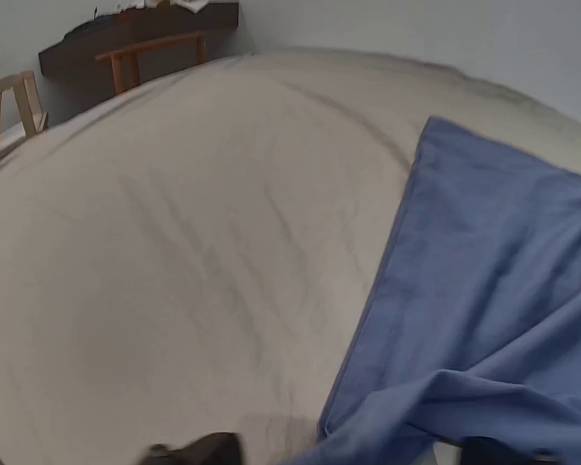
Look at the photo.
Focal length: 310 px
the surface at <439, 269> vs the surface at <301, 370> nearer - the surface at <301, 370>
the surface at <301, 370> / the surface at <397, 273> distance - 8.9cm
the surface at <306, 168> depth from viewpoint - 29.7cm
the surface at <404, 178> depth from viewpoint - 28.7cm
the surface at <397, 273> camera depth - 18.6cm
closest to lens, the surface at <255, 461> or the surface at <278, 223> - the surface at <255, 461>
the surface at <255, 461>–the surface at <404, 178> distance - 26.6cm
